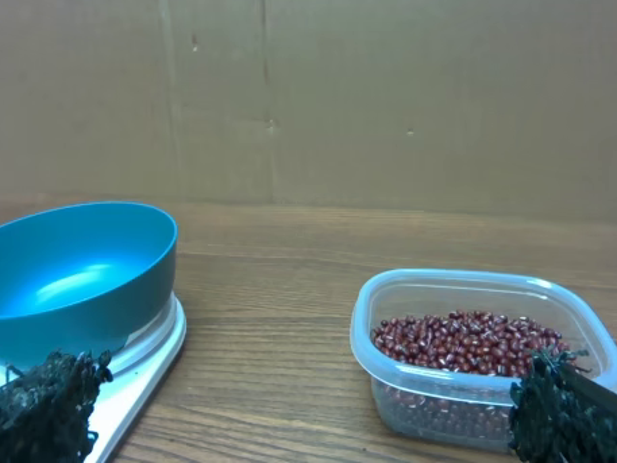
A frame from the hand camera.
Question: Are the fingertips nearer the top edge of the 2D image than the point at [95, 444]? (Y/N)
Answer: Y.

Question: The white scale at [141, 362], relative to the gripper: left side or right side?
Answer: left

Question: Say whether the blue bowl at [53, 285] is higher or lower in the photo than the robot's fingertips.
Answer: Higher.

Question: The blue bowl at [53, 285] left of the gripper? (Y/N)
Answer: Y.

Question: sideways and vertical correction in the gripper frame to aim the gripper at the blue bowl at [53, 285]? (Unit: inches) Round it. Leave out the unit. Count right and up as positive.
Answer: -9, -6

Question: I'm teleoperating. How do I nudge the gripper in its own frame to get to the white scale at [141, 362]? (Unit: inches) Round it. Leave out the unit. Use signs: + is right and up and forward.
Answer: -5, -6, 7

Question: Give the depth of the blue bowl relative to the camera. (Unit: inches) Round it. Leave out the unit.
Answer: 15

